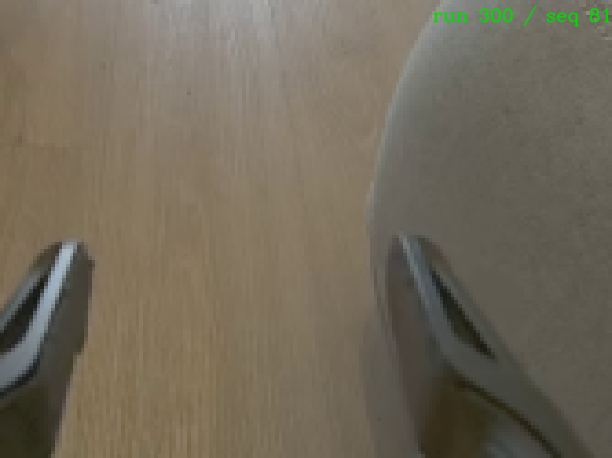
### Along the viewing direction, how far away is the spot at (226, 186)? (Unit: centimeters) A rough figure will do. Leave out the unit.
66

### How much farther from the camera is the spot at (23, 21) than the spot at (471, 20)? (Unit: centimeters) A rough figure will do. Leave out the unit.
41

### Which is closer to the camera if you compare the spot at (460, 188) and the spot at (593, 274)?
spot at (593, 274)

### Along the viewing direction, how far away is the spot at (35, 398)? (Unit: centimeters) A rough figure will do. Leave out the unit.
9

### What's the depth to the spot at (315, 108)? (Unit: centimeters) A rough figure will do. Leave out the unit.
75

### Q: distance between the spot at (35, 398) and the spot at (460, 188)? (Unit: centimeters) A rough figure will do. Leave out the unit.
28

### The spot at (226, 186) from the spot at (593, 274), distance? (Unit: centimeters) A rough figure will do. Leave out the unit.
43

